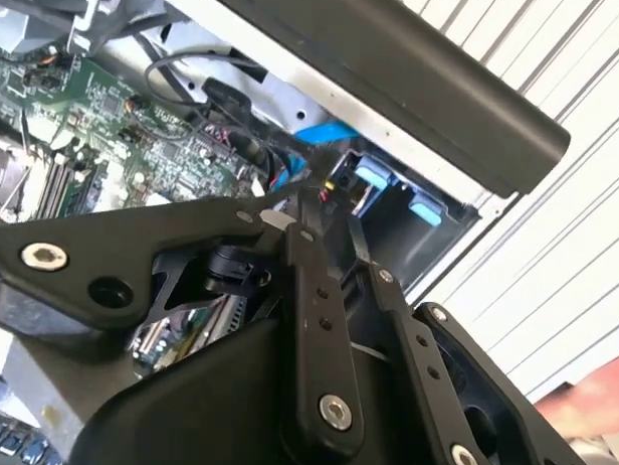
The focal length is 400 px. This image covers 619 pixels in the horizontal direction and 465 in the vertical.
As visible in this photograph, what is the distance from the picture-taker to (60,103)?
332 mm

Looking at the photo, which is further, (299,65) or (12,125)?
(12,125)

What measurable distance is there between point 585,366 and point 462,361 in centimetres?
40.9

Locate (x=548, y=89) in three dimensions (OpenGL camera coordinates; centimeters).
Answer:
(18.2, 10.9, -30.0)

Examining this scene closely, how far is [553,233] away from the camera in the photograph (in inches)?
13.79

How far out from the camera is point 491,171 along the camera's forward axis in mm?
169

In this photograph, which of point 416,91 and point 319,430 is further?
point 416,91

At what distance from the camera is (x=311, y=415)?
0.063 m

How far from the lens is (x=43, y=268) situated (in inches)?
2.60

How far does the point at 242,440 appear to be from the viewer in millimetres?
62

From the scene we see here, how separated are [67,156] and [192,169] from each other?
0.108 metres

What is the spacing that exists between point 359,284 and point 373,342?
1.13 inches

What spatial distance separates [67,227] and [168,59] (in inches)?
7.43

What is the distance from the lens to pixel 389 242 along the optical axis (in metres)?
0.275

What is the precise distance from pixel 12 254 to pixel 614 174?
1.302ft

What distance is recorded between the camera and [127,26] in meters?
0.206

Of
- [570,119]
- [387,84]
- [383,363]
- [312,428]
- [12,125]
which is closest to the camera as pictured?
[312,428]

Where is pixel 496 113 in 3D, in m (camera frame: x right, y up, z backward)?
(0.077, 0.049, -0.161)

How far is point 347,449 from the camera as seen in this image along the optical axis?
61 mm

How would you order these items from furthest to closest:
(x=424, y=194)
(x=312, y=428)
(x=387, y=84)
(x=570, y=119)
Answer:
(x=570, y=119), (x=424, y=194), (x=387, y=84), (x=312, y=428)

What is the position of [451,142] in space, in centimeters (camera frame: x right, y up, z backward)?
(6.0, 3.8, -16.6)

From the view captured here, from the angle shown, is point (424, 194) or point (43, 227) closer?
point (43, 227)

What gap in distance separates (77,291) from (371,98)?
13.2 cm
